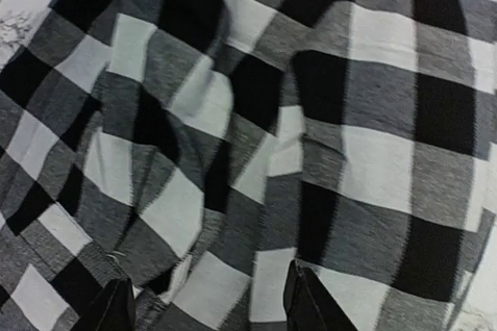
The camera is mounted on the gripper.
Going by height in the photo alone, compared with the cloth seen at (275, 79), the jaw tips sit lower.
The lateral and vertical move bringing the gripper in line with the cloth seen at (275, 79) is 4.8 cm right and 1.3 cm up.
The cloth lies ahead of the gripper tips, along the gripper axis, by 13.9 cm.
